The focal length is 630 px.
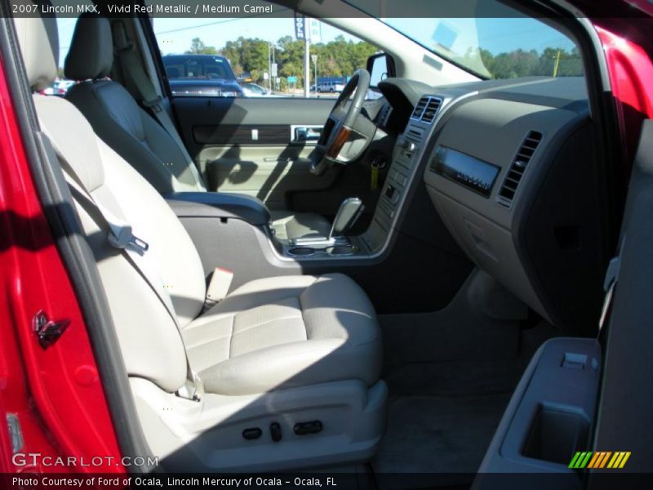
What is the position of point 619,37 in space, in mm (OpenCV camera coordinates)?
(637, -451, 1372)

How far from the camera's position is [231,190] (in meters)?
3.47

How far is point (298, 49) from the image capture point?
10.4 feet

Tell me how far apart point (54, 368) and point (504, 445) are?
0.81 meters

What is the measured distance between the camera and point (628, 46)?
1.38 m

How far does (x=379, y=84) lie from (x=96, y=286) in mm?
1923

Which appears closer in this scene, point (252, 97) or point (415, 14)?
point (415, 14)

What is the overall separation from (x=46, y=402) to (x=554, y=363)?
0.91 m

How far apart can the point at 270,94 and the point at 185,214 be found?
1.73 meters

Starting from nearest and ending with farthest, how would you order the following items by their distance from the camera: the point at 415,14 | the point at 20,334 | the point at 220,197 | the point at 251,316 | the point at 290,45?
the point at 20,334, the point at 251,316, the point at 220,197, the point at 415,14, the point at 290,45

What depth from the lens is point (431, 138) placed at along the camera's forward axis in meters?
2.15

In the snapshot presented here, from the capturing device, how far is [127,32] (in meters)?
3.25

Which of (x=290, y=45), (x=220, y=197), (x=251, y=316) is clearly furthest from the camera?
(x=290, y=45)

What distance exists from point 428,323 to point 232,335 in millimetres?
751

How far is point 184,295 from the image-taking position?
1839 mm

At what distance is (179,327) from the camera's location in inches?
58.2

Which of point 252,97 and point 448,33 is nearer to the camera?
point 448,33

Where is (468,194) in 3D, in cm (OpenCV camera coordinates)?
(40, -14, 180)

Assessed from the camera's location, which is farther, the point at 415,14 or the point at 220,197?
the point at 415,14

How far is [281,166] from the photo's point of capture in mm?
3463

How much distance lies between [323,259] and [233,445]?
0.83 metres

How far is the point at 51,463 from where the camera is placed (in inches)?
46.7

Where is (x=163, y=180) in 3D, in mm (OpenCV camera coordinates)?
(-677, -270, 2631)
